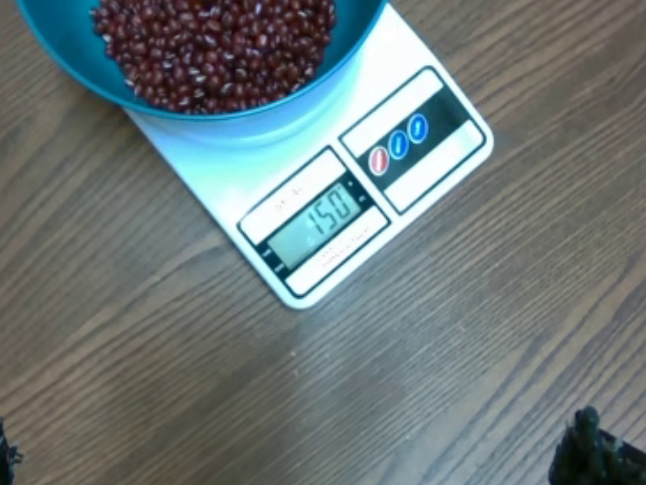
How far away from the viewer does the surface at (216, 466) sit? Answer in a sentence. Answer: Relative to the camera, the surface at (216, 466) sits at a depth of 12.5 inches.
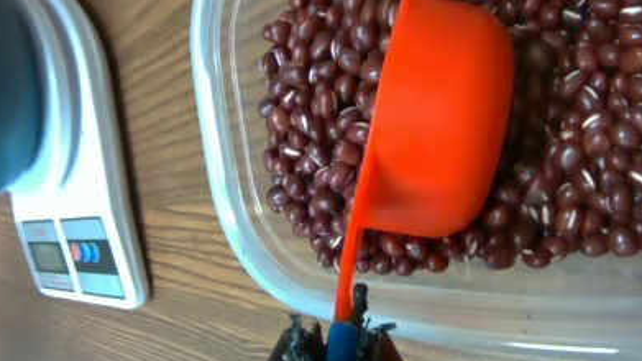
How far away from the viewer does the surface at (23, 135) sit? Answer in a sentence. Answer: Relative to the camera, the surface at (23, 135) sits at a depth of 12.6 inches.
